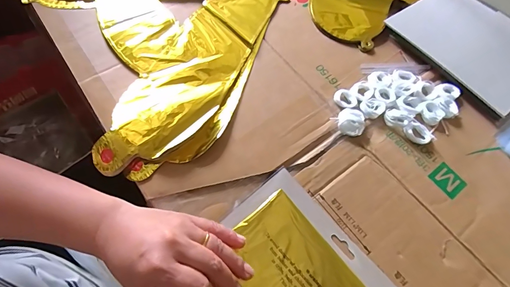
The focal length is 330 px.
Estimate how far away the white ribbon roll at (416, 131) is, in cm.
39.5
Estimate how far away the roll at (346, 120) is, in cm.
39.7
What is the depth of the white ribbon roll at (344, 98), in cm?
41.9
